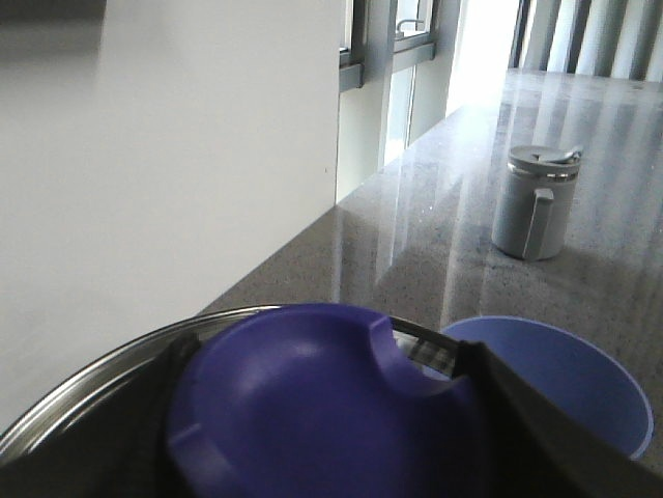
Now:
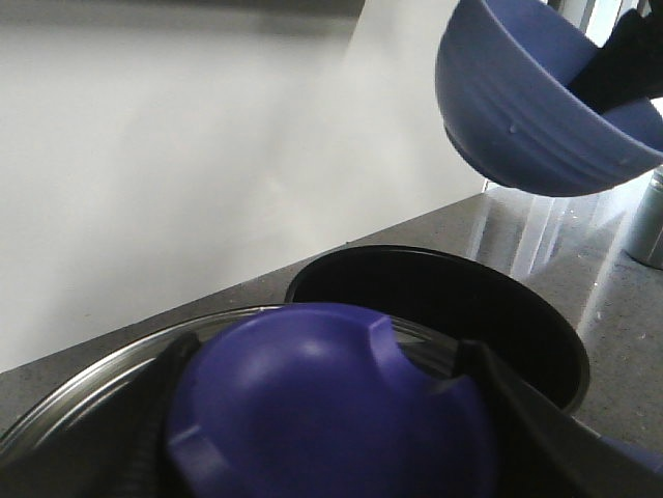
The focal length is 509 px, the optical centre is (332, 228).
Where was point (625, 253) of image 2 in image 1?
[497, 250]
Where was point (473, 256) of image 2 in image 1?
[342, 301]
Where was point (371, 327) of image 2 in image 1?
on the gripper
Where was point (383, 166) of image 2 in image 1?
[203, 216]
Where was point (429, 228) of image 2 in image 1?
[282, 273]
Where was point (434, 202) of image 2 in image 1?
[282, 235]
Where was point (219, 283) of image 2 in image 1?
out of view
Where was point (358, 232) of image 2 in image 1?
[190, 309]
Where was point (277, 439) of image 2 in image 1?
on the gripper
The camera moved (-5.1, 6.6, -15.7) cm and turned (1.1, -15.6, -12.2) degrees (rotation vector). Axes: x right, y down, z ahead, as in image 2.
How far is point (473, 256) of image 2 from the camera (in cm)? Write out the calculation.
In image 1: (342, 301)
Lens distortion: small
Without the rotation = (342, 301) rotated by (-1.1, 15.6, 12.2) degrees = (466, 330)
Disparity in y = 330 − 256 = 74 px
Pixels from centre = 330 − 228 = 102 px
Depth = (focal length × move down − pixels from centre × move ahead) ÷ disparity = (509 × 6.6 − 102 × (-15.7)) ÷ 74 = (3359.4 − (-1601.4)) ÷ 74 = 4960.8 ÷ 74 = 67.0 cm
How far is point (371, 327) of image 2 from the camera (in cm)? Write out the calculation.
In image 1: it moves with the camera, so can't triangulate
Depth by eye ≈ 10.3 cm
